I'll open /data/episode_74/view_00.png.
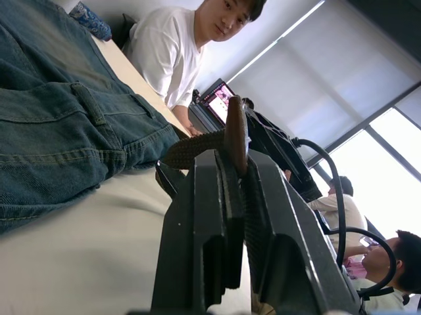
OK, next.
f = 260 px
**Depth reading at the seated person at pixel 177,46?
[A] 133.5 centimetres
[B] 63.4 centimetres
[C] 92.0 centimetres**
C

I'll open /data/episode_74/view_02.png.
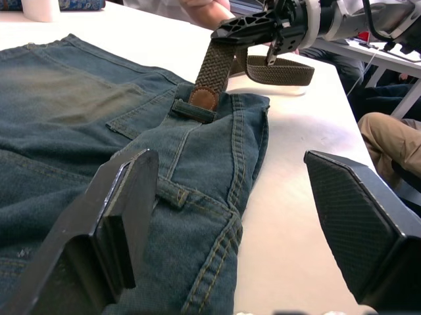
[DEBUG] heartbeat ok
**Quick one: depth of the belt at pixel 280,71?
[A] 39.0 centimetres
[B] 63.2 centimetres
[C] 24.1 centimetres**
A

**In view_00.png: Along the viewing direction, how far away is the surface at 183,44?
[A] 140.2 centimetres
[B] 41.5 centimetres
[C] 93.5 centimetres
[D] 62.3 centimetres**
C

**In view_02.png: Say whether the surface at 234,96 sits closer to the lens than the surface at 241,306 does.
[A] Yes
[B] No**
B

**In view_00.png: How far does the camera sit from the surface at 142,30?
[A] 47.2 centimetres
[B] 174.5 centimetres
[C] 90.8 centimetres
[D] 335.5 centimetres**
C

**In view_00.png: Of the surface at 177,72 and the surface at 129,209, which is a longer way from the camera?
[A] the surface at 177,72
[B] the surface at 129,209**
A

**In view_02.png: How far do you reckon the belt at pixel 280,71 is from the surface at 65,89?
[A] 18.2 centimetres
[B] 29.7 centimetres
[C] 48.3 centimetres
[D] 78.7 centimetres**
B

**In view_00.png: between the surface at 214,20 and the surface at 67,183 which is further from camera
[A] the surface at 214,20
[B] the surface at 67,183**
A

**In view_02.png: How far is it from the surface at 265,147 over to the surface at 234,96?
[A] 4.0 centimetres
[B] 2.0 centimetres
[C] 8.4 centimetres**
C

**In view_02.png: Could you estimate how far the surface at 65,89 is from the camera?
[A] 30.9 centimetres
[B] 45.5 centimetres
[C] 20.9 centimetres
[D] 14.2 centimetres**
A

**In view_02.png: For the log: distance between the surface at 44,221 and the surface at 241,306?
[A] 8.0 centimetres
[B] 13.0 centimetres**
B

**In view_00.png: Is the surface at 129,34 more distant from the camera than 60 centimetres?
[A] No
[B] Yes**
B

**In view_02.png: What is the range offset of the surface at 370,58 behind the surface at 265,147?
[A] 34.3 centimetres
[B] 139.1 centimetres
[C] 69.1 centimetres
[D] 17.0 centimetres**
C

